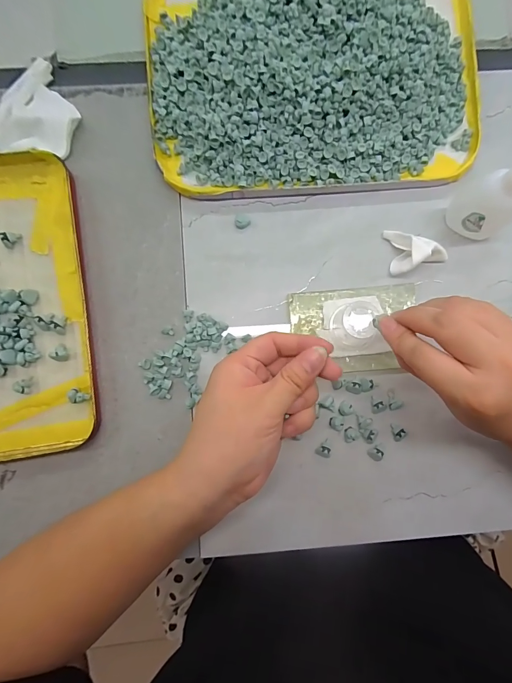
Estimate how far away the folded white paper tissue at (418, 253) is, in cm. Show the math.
Opposite edges: (382, 233), (447, 259)
Physical span ~ 5.7 cm
Apparent span = sqrt((447 - 382)**2 + (259 - 233)**2) = 70 px
Focal length ~ 340 px
Depth = focal length * physical span / apparent span = 340 * 5.7 / 70 = 27.7 cm
